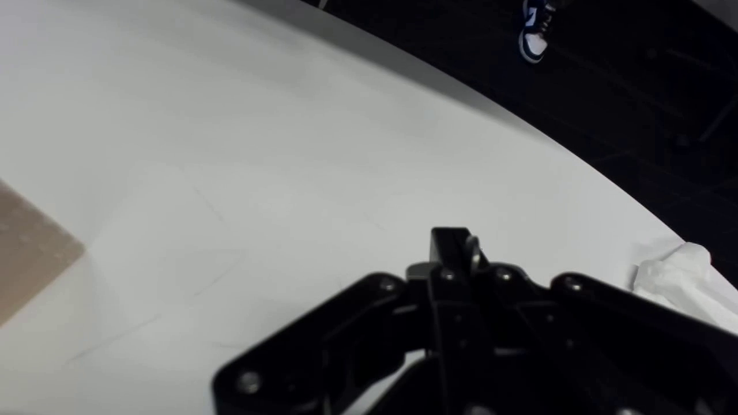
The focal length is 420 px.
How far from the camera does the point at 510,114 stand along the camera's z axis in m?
0.321

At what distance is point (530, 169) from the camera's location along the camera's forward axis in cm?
31.5

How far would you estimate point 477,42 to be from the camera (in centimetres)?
141.5

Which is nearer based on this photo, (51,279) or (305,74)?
(51,279)

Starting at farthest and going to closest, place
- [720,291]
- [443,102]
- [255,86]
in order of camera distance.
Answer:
[720,291] > [443,102] > [255,86]

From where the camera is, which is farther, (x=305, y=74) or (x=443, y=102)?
(x=443, y=102)

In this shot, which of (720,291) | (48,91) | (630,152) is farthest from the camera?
(630,152)

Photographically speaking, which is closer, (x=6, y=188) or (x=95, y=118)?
(x=6, y=188)

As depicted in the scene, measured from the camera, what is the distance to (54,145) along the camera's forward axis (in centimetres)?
19.6

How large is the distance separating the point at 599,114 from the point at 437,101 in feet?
5.050

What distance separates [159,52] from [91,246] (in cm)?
10.7

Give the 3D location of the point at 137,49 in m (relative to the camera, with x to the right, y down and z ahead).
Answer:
(-0.123, -0.084, 0.221)

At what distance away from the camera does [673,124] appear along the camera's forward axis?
175.6cm

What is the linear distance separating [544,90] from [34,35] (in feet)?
5.046

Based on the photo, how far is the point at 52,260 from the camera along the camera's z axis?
16.3cm

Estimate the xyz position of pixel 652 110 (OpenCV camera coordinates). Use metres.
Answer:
(1.136, -0.401, 1.721)

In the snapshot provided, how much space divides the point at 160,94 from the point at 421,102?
160 millimetres

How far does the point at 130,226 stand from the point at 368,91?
0.518 ft

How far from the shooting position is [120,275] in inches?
7.63

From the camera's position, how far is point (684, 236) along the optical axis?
162.3cm

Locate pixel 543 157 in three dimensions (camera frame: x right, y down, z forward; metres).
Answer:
(0.131, -0.040, 0.324)

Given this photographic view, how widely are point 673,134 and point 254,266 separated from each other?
203.2cm

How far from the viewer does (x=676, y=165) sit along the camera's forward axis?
5.572 feet
